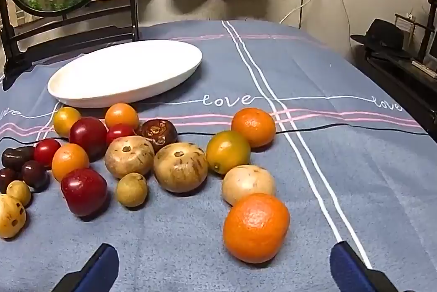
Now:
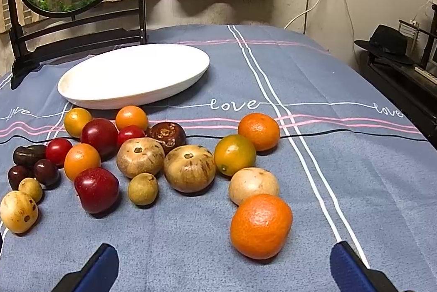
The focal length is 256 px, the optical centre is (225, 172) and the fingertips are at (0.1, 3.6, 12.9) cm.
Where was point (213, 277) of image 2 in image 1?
[205, 282]
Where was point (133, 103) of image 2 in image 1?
[123, 100]
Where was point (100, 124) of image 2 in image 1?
[88, 123]
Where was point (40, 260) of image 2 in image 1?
[28, 265]
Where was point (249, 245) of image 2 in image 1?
[244, 248]
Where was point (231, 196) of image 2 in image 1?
[225, 195]
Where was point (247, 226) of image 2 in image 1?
[241, 228]
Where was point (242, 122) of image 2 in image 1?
[236, 118]
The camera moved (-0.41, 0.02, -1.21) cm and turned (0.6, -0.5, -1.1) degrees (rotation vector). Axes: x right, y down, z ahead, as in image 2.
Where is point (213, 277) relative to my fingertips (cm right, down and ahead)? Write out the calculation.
Match in image 1: (205, 282)
Lens distortion: small
Corrected for the turn = (205, 282) rotated by (-0.6, 0.5, 1.1) degrees = (205, 285)
Disparity in x = 205 - 213 = -8 px, too small to triangulate
Estimated depth ≈ 16.4 cm
Right of the camera ≈ -0.8 cm
Down from the camera ≈ 7.2 cm
From the fingertips = (right, down, depth) - fingertips = (-0.8, 7.2, 16.4) - (0.1, 3.6, 12.9) = (-0.9, 3.6, 3.5) cm
Between the fingers? no
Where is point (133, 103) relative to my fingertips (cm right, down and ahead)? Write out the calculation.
Match in image 1: (123, 100)
Lens distortion: too large to triangulate
Estimated depth ≈ 30.2 cm
Right of the camera ≈ -11.6 cm
Down from the camera ≈ -8.7 cm
From the fingertips = (right, down, depth) - fingertips = (-11.6, -8.7, 30.2) - (0.1, 3.6, 12.9) = (-11.7, -12.3, 17.3) cm
Between the fingers? no
